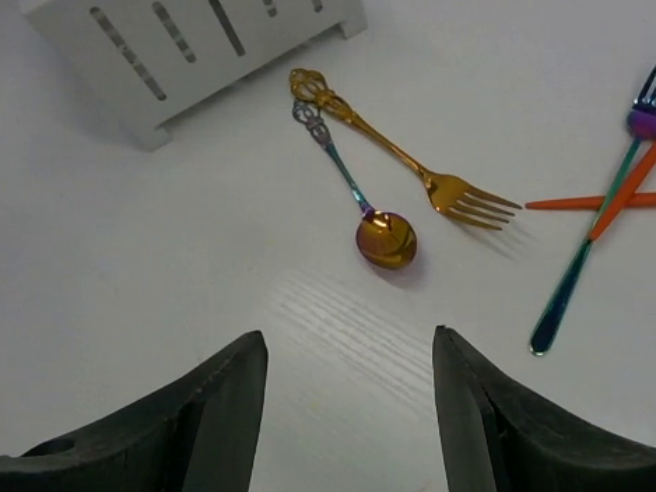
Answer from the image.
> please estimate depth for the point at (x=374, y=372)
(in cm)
Approximately 31.2 centimeters
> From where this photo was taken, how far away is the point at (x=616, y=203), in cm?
Approximately 30.8 centimeters
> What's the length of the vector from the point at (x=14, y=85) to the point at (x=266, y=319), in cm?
Approximately 32.3 centimeters
